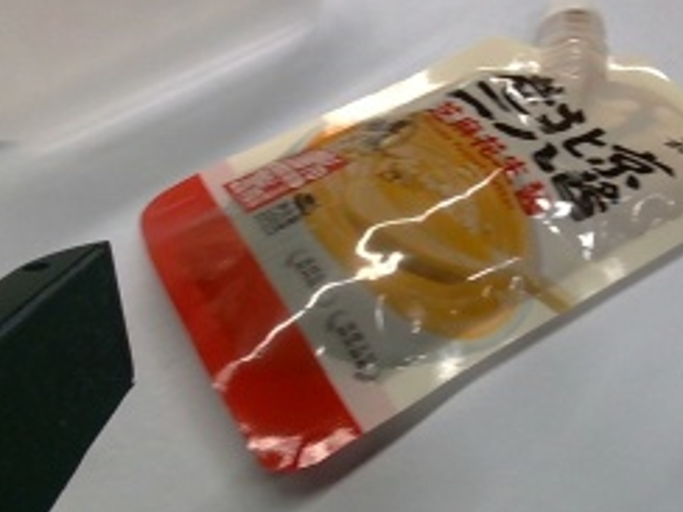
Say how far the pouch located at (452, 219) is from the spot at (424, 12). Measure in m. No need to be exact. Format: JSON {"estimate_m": 0.11}
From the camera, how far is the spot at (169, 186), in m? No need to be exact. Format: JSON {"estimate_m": 0.18}
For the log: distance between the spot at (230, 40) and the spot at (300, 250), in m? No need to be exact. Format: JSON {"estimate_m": 0.10}
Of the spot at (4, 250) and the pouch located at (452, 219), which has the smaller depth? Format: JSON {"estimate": "pouch located at (452, 219)"}
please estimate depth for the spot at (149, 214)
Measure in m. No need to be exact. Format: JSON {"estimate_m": 0.17}
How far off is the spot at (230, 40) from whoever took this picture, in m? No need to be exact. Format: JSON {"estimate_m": 0.21}
